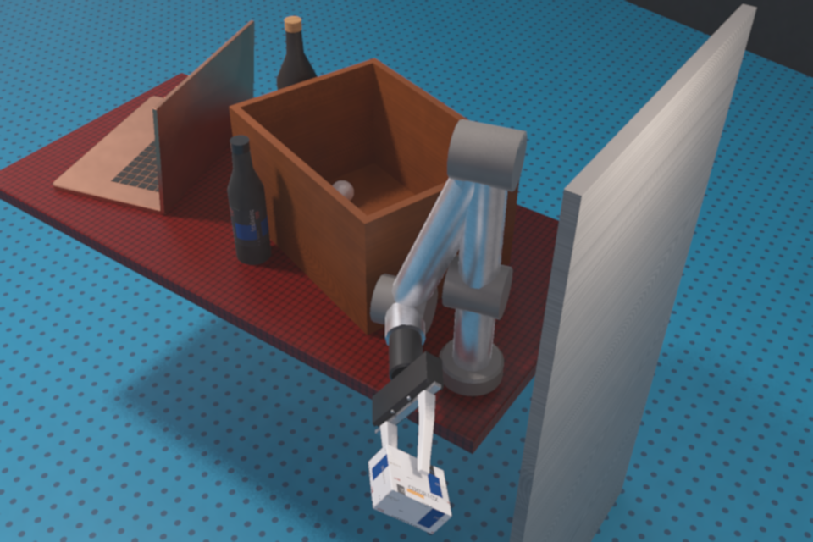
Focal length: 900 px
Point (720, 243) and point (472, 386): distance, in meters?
1.60
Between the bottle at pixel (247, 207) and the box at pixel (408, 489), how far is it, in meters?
0.60
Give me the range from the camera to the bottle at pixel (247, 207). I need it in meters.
1.45
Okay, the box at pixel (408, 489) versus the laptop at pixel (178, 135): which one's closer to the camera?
box
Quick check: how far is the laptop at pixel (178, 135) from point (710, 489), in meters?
1.35
